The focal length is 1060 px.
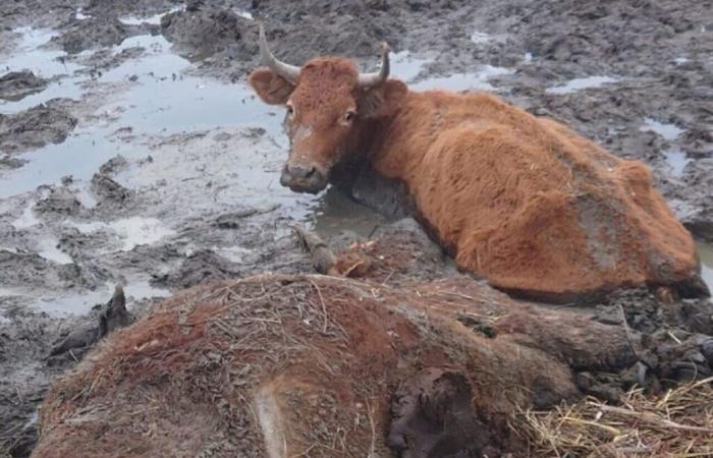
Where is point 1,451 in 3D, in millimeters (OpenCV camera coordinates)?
(-1946, 1220, 5801)

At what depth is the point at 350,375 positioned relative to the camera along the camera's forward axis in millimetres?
4844

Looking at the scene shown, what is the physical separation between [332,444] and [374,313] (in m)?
0.77

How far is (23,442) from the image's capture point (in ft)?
19.2

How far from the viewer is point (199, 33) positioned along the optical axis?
50.1ft

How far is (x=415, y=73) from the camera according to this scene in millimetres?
13117

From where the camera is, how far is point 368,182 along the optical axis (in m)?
9.41

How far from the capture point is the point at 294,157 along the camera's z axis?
8.98 metres

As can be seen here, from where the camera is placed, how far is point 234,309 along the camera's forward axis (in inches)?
199

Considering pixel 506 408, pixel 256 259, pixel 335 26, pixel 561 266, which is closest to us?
pixel 506 408

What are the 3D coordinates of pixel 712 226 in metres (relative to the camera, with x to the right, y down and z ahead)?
(2.74, -0.02, 8.15)

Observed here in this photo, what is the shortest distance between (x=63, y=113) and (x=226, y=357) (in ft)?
27.4

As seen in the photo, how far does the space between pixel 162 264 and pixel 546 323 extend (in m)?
3.72

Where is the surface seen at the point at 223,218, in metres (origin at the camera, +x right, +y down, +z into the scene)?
(-1.20, -0.10, 9.52)

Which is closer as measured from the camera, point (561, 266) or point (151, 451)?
point (151, 451)

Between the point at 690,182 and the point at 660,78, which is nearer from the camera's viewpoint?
the point at 690,182

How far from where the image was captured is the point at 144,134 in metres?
11.8

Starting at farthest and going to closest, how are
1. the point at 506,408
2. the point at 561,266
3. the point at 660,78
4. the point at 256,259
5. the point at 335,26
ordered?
the point at 335,26 > the point at 660,78 > the point at 256,259 > the point at 561,266 > the point at 506,408

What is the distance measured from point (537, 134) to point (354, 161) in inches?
88.8

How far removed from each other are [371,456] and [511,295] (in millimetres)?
2626

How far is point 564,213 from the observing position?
22.8 ft

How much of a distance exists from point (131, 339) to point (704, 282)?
397cm
